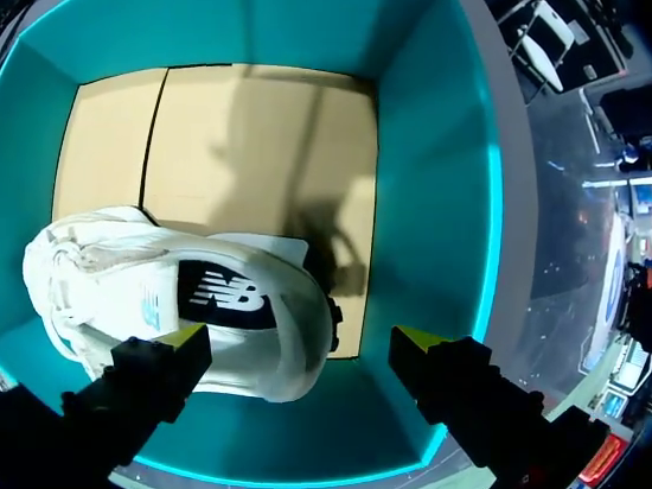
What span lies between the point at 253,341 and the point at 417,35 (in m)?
0.255

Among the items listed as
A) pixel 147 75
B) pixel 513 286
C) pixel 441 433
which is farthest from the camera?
pixel 513 286

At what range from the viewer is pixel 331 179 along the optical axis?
0.691 feet

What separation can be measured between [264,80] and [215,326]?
217 mm

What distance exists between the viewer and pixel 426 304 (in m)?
0.133

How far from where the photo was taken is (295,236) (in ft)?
0.684

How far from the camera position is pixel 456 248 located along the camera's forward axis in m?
0.112

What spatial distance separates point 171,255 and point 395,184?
157 mm

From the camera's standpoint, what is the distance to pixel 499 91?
25.5cm

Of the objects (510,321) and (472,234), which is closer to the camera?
(472,234)

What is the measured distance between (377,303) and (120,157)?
10.81 inches

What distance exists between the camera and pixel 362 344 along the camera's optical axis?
0.221 metres

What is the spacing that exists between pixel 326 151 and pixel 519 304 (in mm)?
339

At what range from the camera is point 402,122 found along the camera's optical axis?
16.8cm

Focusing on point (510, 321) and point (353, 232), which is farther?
point (510, 321)

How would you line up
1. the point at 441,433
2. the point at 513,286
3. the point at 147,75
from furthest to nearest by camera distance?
1. the point at 513,286
2. the point at 147,75
3. the point at 441,433

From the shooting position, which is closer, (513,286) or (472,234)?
(472,234)

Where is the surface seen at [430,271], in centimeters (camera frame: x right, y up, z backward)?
(5.9, -1.5, -13.3)

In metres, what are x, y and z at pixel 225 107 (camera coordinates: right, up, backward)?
(-0.089, 0.124, -0.189)

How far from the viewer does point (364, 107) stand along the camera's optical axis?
212 mm

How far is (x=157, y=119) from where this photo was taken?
17.7 cm

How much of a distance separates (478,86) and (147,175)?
255 mm

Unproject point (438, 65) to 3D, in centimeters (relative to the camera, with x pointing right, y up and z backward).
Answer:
(7.1, 10.9, -11.5)
